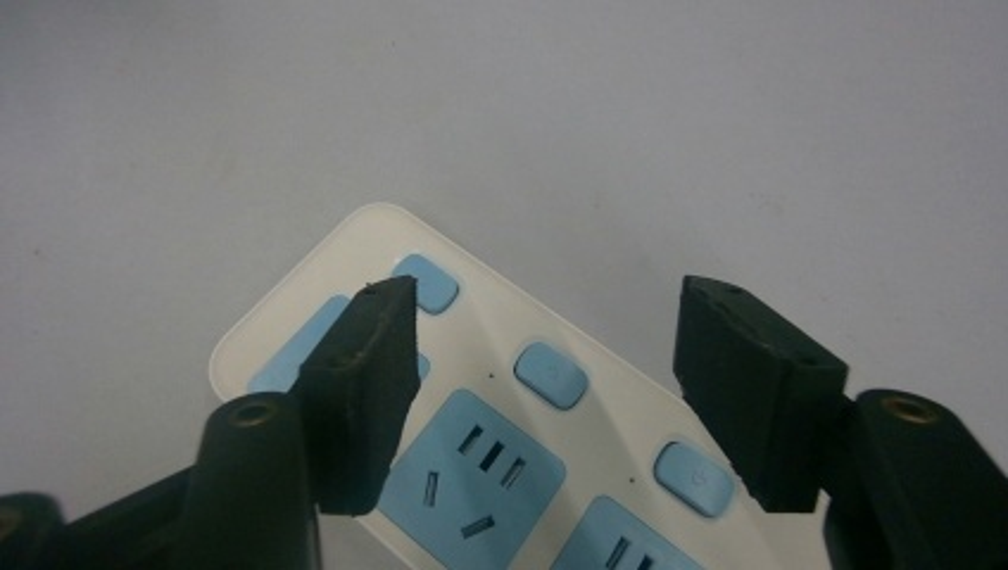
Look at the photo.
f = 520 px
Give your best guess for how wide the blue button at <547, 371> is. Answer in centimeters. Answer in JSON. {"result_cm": 1.1}
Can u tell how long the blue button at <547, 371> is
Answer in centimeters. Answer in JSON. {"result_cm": 1.7}
